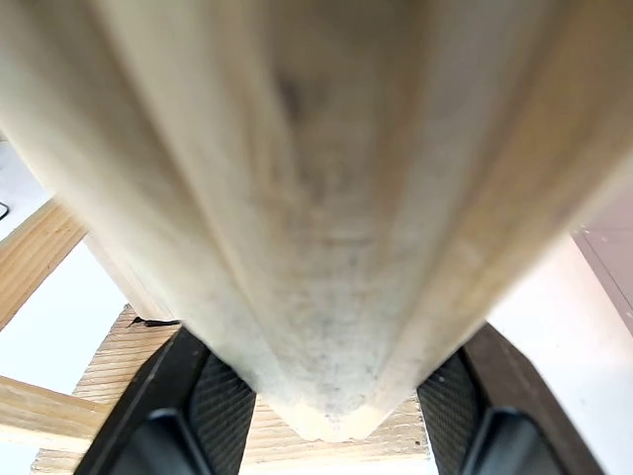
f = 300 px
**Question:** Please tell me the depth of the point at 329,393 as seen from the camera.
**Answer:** Looks like 2.8 inches.

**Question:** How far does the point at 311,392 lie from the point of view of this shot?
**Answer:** I'd estimate 2.8 inches.

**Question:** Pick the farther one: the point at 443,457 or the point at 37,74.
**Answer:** The point at 443,457.

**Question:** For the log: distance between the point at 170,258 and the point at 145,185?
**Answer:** Close to 0.5 inches.

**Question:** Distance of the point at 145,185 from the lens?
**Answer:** Somewhere near 1.6 inches.

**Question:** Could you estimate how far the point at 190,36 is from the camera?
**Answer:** About 1.3 inches from the camera.

